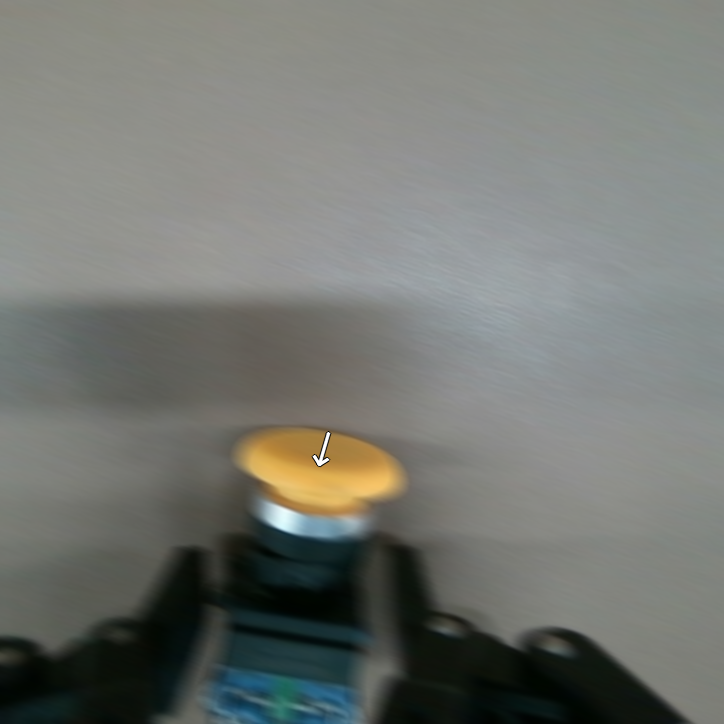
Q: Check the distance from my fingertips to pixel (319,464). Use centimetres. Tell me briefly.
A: About 4.2 centimeters straight-line.
